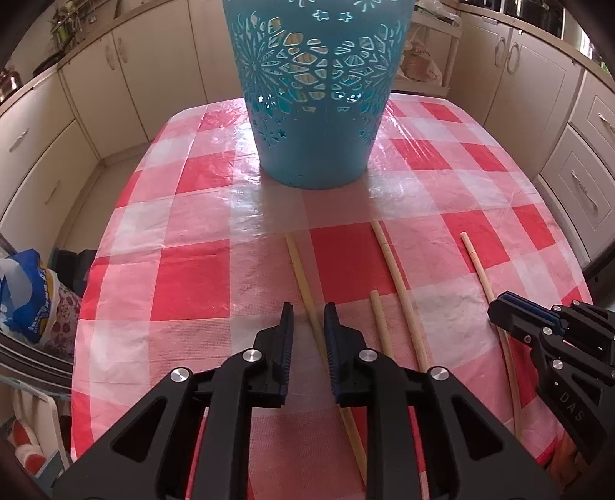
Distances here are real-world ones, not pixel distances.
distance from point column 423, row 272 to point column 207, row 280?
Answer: 0.14 metres or so.
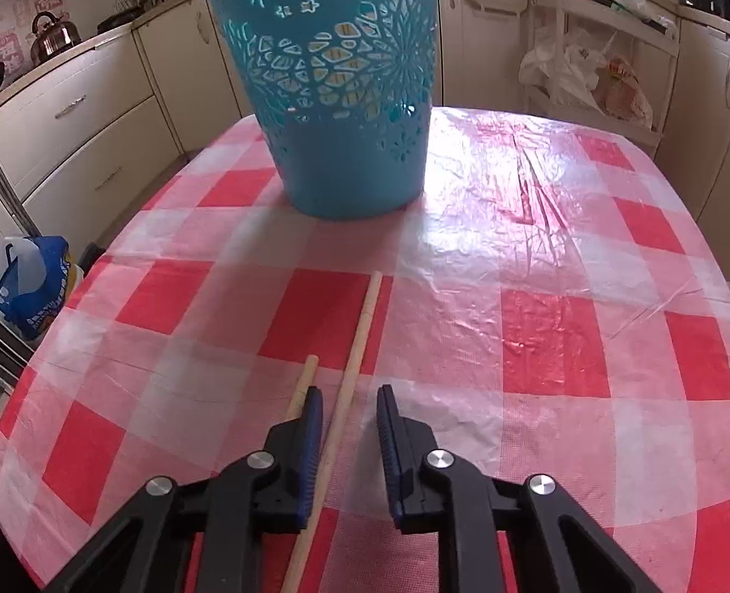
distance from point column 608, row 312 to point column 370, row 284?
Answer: 0.13 metres or so.
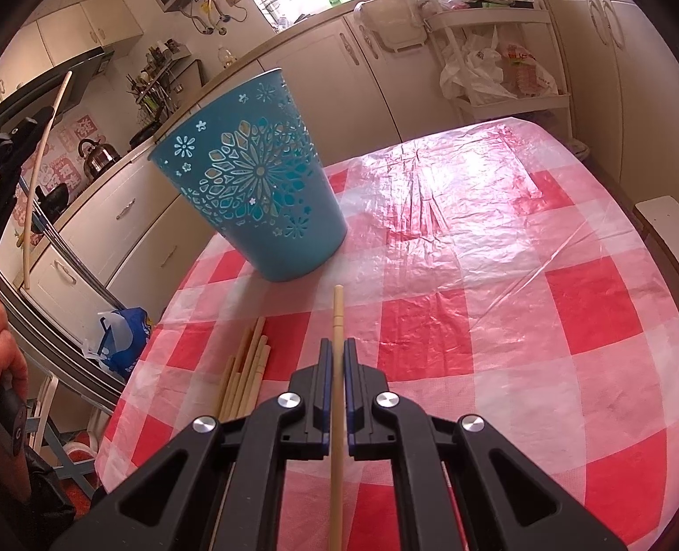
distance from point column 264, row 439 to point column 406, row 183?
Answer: 0.26 metres or so.
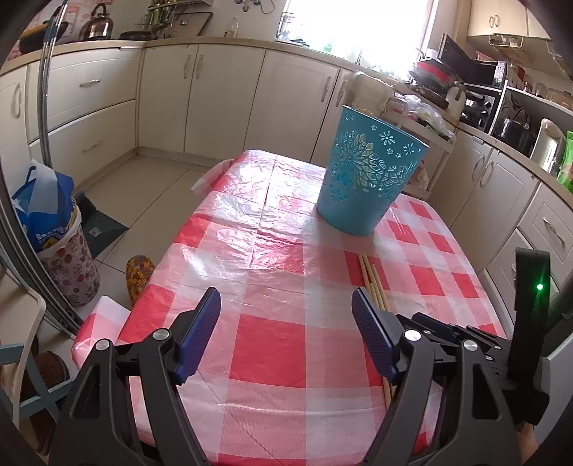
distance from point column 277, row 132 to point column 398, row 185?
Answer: 0.94 metres or so.
